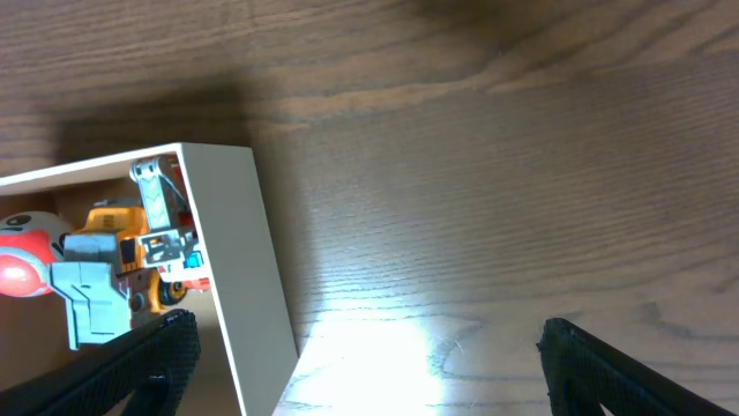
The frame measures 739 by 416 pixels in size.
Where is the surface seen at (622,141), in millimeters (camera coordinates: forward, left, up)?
(279, -193, 49)

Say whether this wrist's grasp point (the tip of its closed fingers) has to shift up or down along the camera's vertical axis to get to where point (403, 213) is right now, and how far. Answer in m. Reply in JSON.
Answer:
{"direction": "up", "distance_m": 0.029}

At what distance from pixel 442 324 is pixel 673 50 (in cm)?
26.6

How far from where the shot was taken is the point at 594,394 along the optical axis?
0.247 feet

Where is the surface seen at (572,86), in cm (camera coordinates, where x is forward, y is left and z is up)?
(27.8, -15.4, 9.0)

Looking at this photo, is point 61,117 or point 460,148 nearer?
point 460,148

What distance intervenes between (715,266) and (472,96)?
0.226 m

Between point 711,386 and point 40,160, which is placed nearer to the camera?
point 711,386

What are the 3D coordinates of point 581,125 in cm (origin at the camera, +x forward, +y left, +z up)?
(28.0, -16.2, 6.1)

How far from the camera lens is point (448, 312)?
306mm

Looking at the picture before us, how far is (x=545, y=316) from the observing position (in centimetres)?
30.0

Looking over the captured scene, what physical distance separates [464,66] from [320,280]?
0.204 metres

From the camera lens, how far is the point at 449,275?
303 mm

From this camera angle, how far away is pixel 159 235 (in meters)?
0.226

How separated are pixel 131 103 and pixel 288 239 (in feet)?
0.567

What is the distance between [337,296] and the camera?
1.026ft

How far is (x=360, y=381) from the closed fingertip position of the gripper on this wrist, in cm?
25.3

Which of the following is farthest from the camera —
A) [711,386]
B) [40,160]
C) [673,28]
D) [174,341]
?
[40,160]

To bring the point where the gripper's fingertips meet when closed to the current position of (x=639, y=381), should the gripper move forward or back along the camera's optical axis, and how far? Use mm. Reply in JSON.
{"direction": "back", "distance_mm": 32}

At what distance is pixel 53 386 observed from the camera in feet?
0.204

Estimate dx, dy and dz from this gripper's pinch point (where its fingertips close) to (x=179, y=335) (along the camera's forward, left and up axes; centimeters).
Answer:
(-0.5, 4.5, 0.4)

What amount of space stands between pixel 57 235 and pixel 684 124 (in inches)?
18.03

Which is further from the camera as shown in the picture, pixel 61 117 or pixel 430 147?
pixel 61 117

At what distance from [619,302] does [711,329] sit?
0.236 feet

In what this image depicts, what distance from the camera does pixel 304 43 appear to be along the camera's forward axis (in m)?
0.291

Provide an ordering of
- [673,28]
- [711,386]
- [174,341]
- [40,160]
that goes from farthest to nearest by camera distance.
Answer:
[40,160], [711,386], [673,28], [174,341]

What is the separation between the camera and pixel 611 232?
288 millimetres
